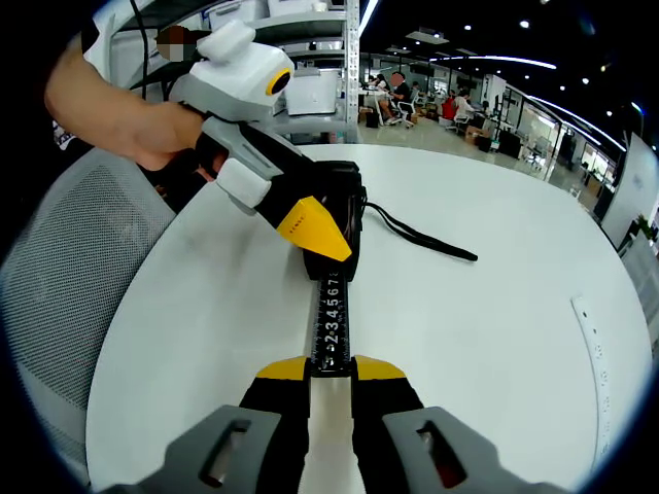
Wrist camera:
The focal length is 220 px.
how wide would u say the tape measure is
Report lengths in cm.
2.1 cm
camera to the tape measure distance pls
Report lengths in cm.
12.1 cm
